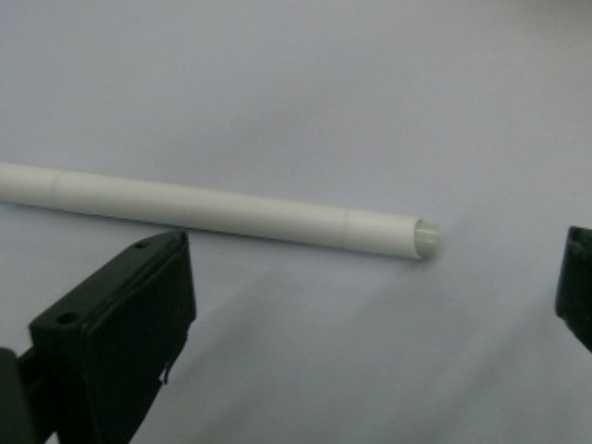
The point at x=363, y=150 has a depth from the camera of 145 millimeters.
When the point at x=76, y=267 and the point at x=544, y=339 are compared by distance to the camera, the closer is the point at x=544, y=339.
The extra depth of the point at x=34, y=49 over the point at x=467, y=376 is 69 millimeters.
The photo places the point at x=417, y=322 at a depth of 116 millimeters.
